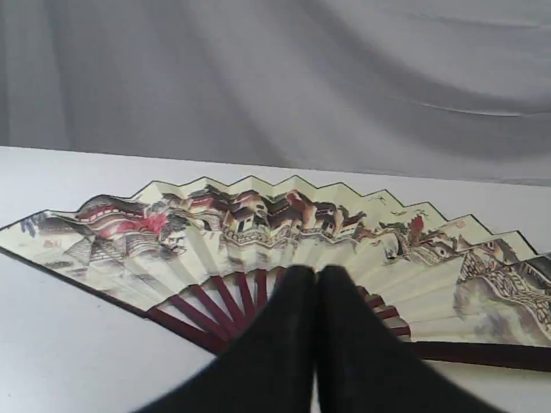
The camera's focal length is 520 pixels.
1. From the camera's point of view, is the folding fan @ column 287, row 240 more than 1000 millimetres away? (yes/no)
no
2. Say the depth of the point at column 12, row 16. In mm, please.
roughly 1369 millimetres
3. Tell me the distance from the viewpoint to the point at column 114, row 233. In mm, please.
roughly 536 millimetres
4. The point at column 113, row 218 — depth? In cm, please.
roughly 56.0 centimetres
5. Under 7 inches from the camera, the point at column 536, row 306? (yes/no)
no
